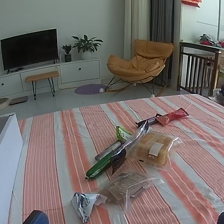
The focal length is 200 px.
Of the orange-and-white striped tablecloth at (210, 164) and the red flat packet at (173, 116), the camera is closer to the orange-and-white striped tablecloth.
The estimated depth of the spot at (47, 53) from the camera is 114.7 inches.
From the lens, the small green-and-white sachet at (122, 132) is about 21.7 inches away.
